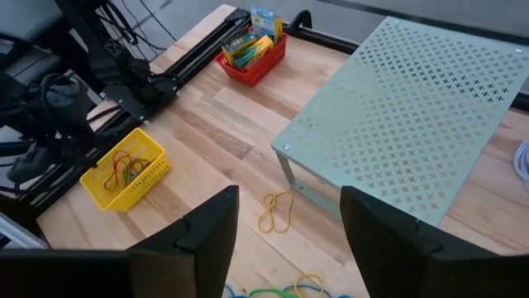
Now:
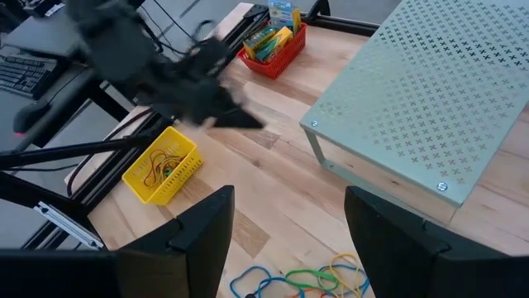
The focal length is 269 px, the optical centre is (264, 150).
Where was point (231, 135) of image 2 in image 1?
[203, 142]
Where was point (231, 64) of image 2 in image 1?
[207, 67]
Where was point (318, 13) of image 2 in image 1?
[300, 25]
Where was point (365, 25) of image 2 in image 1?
[346, 42]
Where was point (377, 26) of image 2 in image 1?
[357, 45]
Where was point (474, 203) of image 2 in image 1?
hidden
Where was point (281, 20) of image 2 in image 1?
[263, 28]
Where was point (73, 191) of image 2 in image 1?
[22, 191]
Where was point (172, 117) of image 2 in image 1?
[141, 117]
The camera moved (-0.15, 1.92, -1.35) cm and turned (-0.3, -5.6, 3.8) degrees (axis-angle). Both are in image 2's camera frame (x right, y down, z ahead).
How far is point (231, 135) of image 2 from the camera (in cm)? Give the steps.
Same point in image 1: (203, 142)
Lens distortion: small
Corrected for the turn = (203, 142) rotated by (0.3, 5.6, -3.8) degrees = (230, 144)
Parallax in y = 144 - 135 = 9 px, too small to triangulate
Estimated depth: about 60.8 cm
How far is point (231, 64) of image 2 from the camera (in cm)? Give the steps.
Same point in image 1: (207, 67)
Lens distortion: small
Corrected for the turn = (207, 67) rotated by (0.3, 5.6, -3.8) degrees = (229, 70)
Parallax in y = 70 - 64 = 6 px, too small to triangulate
Estimated depth: about 74.3 cm
